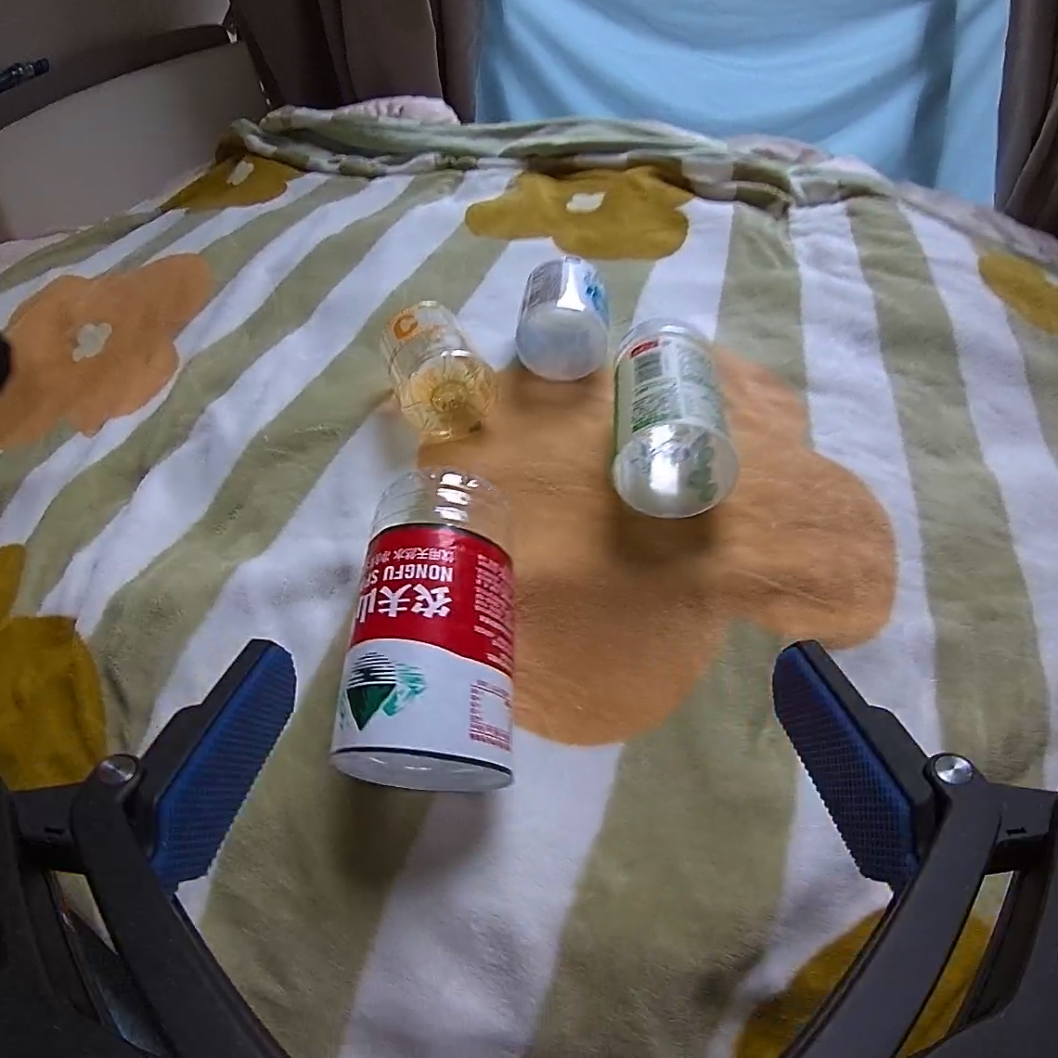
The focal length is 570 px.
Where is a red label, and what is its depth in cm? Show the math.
Position in the image: (438, 587)
Edges: (361, 579), (512, 608)
Size in pixels = √((512 - 361)² + (608 - 579)²) = 154 px
Actual size ≈ 5.8 cm
Distance = focal length × actual size / size in pixels = 570 × 5.8 / 154 = 21.5 cm
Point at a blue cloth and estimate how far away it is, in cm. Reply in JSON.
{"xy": [799, 62], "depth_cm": 77.1}
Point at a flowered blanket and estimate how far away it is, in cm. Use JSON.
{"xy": [1000, 490], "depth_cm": 27.9}
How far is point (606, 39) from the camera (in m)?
0.868
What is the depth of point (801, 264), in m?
0.476
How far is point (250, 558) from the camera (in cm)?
27.9
